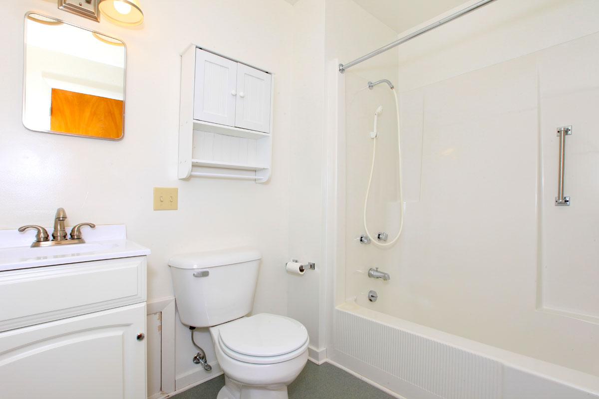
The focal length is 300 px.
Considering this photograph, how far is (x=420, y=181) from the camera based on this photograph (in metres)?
2.14

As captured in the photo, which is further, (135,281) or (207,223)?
(207,223)

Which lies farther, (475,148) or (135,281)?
(475,148)

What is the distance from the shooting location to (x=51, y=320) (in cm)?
91

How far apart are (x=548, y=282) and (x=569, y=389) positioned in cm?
77

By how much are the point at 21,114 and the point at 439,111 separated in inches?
88.9

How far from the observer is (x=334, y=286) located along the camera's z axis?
5.89 feet

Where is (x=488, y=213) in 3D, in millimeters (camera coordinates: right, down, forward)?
(1161, 84, 1832)

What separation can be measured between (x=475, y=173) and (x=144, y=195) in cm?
193

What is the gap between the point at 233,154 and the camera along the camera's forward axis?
1.75m

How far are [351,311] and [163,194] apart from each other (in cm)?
121

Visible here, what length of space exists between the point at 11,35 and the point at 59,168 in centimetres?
52

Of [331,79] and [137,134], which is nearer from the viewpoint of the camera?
[137,134]

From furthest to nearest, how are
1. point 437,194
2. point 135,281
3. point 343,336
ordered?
point 437,194 > point 343,336 > point 135,281

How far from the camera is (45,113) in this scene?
3.90ft

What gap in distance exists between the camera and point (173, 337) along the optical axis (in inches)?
59.1

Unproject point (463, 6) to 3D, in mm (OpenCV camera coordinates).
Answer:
(1114, -1310, 2020)

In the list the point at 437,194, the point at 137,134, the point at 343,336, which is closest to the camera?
the point at 137,134

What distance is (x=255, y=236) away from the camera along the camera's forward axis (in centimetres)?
185

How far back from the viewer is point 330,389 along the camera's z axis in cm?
155

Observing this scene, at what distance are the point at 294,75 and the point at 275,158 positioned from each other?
60 cm

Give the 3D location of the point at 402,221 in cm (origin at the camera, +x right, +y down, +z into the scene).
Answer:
(75, 16, 216)

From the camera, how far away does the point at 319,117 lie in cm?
185
